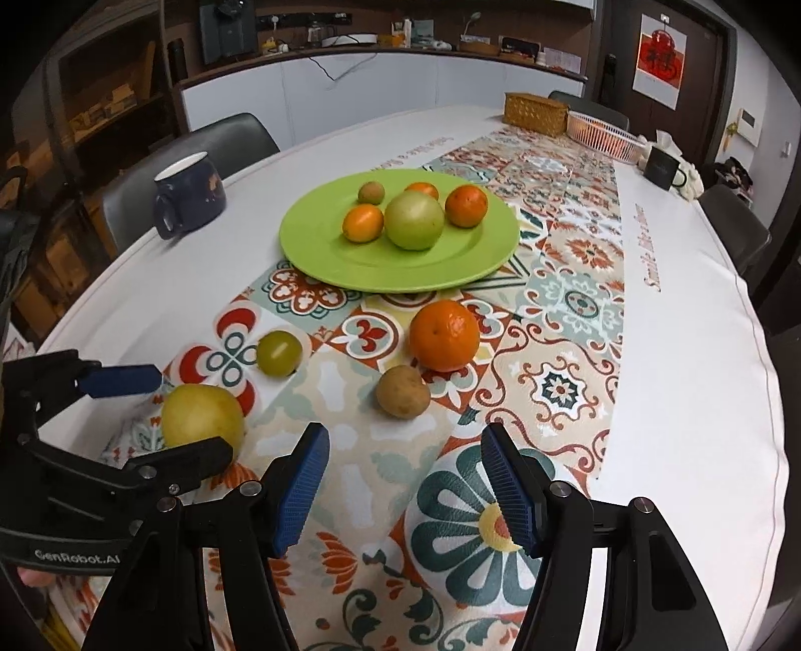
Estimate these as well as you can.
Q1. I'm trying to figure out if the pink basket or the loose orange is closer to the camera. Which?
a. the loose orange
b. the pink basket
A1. a. the loose orange

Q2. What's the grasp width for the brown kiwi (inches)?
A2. 1.1 in

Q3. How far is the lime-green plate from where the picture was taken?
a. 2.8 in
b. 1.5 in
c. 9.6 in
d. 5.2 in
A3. c. 9.6 in

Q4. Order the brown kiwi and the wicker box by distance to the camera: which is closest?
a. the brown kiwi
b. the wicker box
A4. a. the brown kiwi

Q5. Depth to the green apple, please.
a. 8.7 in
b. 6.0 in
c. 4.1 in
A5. a. 8.7 in

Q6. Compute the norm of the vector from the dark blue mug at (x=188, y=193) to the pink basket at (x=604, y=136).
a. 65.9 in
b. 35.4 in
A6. b. 35.4 in

